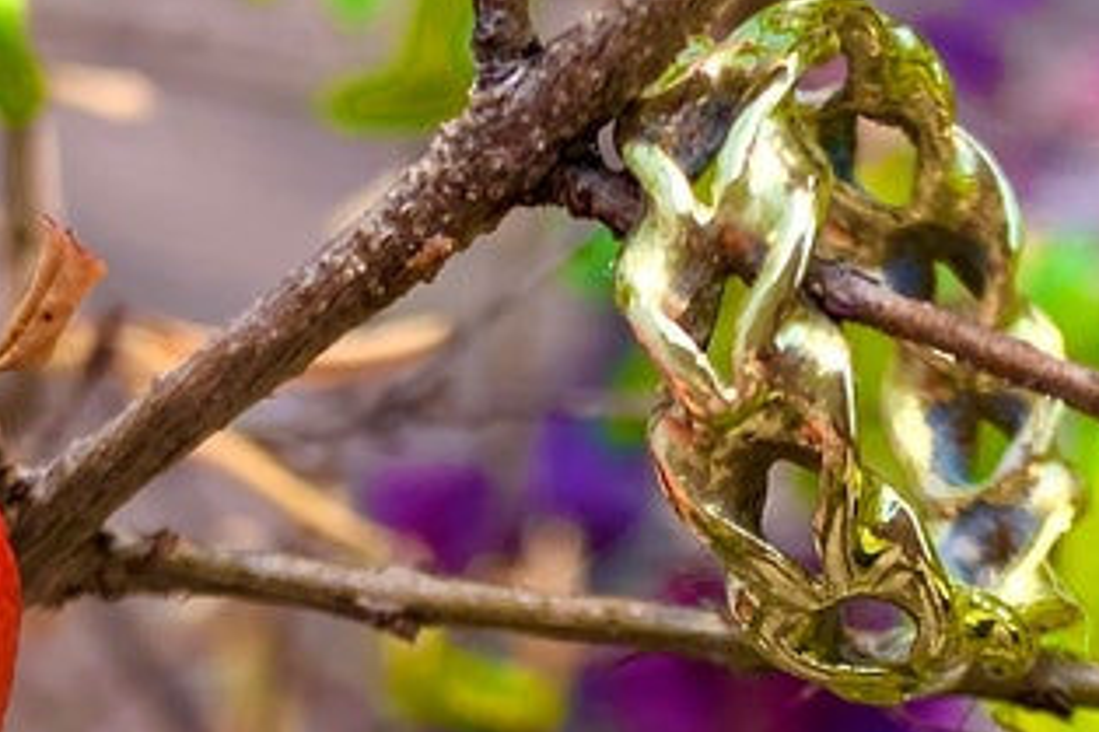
[request] how long is the thing, the flexible chain ring
I need it in m.
[reply] roughly 0.020 m
[request] Compute the depth of the flexible chain ring in camera coordinates. I need it in m.
[reply] roughly 0.092 m
